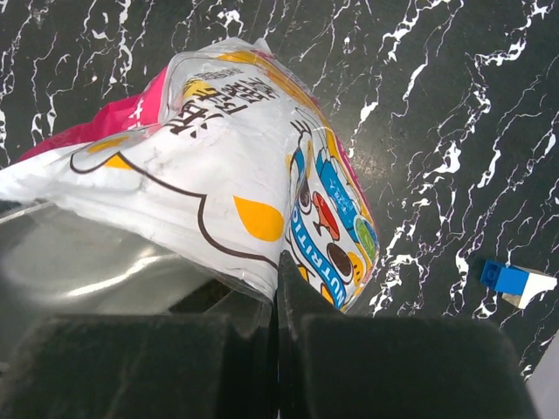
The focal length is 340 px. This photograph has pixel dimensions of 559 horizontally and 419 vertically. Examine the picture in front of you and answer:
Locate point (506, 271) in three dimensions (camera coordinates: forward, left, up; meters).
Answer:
(0.428, -0.285, -0.074)

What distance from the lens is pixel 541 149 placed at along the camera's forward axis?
435mm

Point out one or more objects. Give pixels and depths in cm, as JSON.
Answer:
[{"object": "pouch", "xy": [252, 166], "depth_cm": 13.6}]

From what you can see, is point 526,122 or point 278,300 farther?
point 526,122

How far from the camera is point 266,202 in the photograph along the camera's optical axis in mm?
129

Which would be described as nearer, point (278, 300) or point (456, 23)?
point (278, 300)

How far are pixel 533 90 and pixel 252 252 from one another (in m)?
0.48

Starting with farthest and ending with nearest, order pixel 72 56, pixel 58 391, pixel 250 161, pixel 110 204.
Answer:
pixel 72 56 → pixel 250 161 → pixel 110 204 → pixel 58 391

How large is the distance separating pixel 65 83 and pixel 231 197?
1.260 ft

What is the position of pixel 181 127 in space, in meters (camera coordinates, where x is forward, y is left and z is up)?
(0.138, 0.040, 0.034)

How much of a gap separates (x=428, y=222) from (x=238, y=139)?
0.37 meters

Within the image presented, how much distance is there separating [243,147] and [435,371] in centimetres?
12.2

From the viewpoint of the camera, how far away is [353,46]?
402 mm

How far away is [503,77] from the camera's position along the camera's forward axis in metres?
0.42

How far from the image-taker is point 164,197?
0.12 meters

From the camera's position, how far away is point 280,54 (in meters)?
0.40

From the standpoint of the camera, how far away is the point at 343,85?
1.344 feet

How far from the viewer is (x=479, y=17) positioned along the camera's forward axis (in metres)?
0.40
